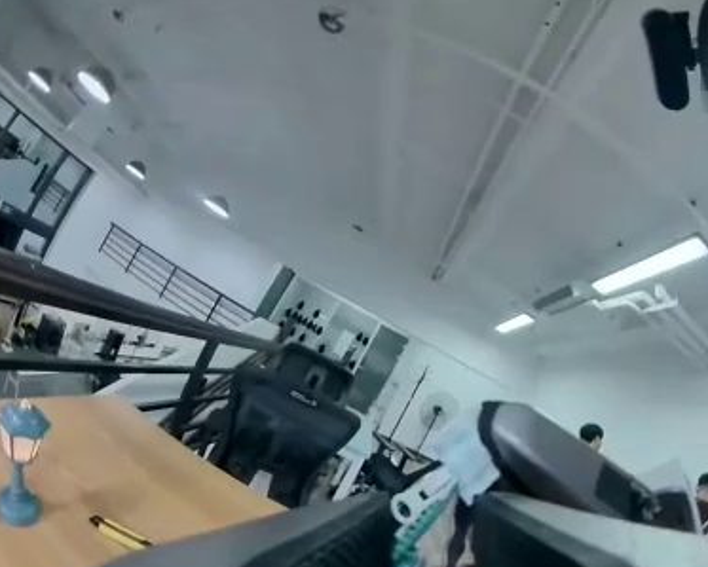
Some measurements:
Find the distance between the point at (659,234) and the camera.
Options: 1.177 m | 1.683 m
1.683 m
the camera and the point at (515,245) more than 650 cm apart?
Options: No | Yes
No
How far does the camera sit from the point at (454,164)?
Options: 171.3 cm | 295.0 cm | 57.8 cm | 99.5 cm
295.0 cm
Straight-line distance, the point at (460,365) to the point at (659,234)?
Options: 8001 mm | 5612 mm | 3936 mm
3936 mm
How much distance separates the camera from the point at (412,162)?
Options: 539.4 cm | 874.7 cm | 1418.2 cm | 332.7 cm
332.7 cm
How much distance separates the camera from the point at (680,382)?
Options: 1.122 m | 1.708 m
1.708 m
